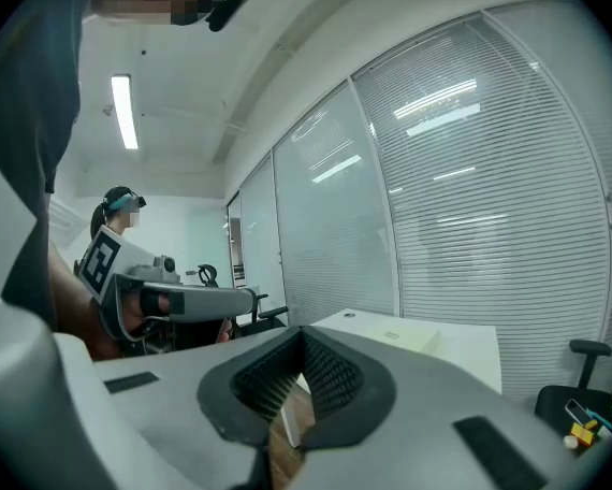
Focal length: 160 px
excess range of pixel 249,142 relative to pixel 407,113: 1.41 m
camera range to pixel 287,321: 1.53 m
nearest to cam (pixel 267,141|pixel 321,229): pixel 321,229
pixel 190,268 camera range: 2.60 m
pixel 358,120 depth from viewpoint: 0.84 m
